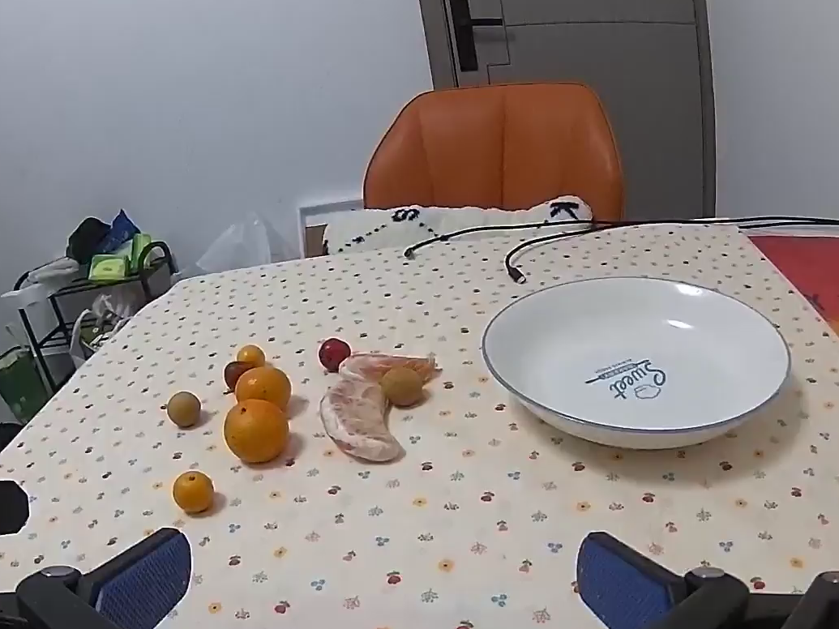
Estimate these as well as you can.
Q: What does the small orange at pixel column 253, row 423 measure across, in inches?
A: 1.6 inches
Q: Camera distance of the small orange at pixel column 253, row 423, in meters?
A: 0.374 meters
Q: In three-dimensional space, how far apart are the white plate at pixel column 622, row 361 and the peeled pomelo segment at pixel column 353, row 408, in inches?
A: 7.6 inches
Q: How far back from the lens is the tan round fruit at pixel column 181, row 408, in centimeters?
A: 43.5 centimeters
